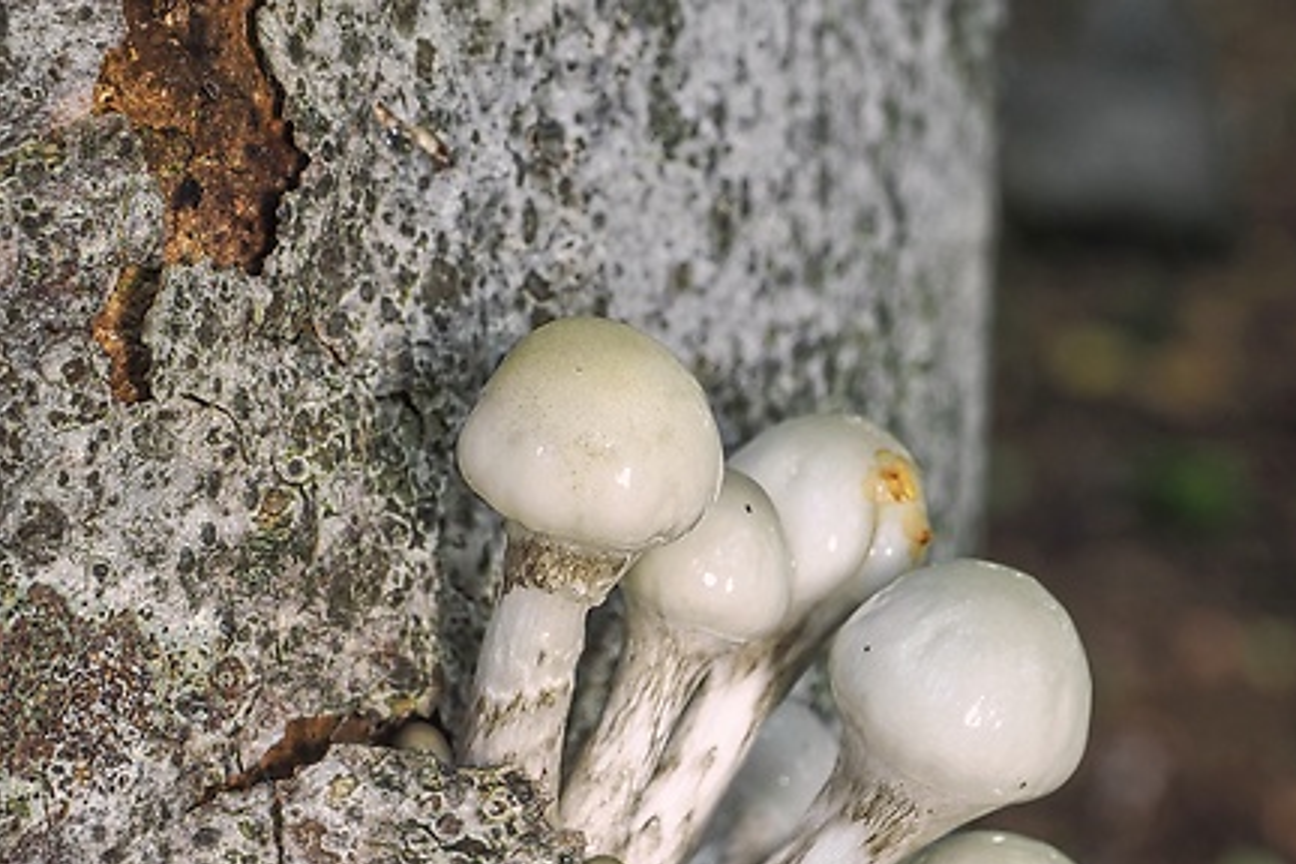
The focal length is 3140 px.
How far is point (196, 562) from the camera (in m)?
0.286
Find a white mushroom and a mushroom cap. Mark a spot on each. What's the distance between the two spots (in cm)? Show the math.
White mushroom: pixel (895, 784), depth ~ 30.8 cm
Mushroom cap: pixel (592, 439), depth ~ 28.0 cm
Offset across the image ~ 4.1 cm
Depth offset = 30.8 - 28.0 = 2.8 cm
Straight-line distance = sqrt(offset across the image**2 + depth offset**2) = sqrt(4.1**2 + 2.8**2) = 5.0 cm
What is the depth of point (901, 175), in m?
0.360
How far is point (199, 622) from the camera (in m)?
0.287
